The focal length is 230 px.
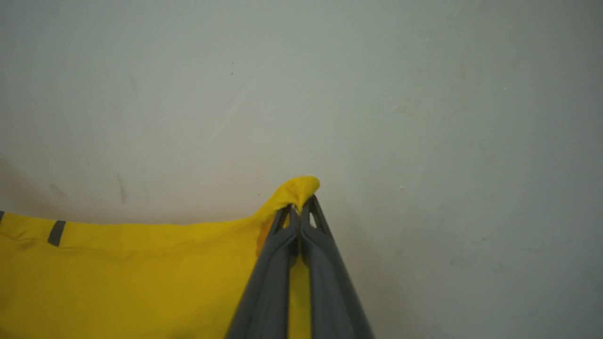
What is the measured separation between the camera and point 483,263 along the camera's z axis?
0.21 m

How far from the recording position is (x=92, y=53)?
0.14 meters

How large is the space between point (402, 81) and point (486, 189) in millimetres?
109

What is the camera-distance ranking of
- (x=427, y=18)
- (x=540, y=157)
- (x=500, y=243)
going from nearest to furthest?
(x=427, y=18)
(x=540, y=157)
(x=500, y=243)

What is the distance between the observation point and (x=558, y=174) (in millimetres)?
164

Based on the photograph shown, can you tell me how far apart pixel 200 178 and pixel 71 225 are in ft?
0.43

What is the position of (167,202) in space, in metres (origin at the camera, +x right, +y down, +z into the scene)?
(-0.108, 0.028, 0.187)

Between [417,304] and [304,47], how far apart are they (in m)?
0.26

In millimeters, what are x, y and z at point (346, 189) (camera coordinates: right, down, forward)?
(36, 16, 176)

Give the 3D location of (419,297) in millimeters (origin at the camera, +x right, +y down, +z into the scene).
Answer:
(120, 131, 230)

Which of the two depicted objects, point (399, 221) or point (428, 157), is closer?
point (428, 157)

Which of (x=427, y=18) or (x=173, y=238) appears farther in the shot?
(x=173, y=238)

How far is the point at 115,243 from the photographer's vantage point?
195mm

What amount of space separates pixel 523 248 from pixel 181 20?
317 mm

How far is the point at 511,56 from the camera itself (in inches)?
5.20

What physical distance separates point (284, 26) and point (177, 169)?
124 mm

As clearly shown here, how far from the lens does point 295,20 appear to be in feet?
0.43

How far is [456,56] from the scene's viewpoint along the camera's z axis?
0.13 meters

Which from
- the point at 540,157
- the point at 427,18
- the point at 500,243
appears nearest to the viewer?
the point at 427,18

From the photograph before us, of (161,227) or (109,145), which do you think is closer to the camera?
(109,145)

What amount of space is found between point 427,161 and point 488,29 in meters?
0.09

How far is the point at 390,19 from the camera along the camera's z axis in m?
0.13

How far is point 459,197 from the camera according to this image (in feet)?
0.58
